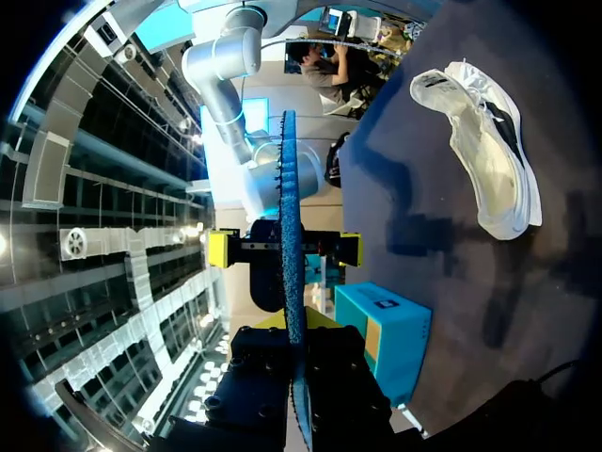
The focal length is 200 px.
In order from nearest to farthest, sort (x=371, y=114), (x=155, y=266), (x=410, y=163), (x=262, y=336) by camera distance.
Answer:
(x=262, y=336) < (x=410, y=163) < (x=371, y=114) < (x=155, y=266)

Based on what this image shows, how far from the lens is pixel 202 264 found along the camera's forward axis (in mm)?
6485

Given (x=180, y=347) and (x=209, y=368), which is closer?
(x=180, y=347)

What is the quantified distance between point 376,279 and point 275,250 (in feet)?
1.80

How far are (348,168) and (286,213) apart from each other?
0.90 metres

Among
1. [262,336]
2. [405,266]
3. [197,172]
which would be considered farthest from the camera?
[197,172]

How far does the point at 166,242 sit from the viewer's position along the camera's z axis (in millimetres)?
4805

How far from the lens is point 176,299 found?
15.299 feet

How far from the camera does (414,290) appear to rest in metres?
0.43

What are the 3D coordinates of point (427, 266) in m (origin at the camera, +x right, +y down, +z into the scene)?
(0.295, 0.081, 0.386)

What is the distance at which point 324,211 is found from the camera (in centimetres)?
239.0

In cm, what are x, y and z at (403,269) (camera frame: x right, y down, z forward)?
(28.5, 10.7, 48.9)

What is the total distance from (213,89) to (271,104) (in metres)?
1.99

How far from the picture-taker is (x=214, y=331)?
637.0 centimetres

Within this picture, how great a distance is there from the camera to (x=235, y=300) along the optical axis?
2.48m

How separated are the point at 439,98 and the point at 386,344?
0.43 metres

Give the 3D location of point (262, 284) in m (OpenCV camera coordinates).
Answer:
(-0.043, 0.063, 0.225)

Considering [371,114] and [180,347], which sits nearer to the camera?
[371,114]

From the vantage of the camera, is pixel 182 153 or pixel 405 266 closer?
pixel 405 266

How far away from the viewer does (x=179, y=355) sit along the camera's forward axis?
13.981ft

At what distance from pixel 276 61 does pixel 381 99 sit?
7.973 ft

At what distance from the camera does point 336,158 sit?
1626 mm

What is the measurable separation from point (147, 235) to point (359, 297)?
5.33 meters
